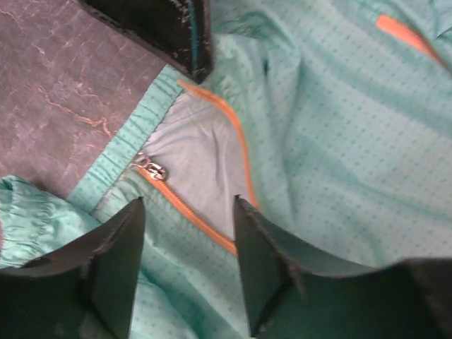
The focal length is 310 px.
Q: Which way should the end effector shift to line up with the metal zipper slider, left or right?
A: Left
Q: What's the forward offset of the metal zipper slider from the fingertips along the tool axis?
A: 55 millimetres
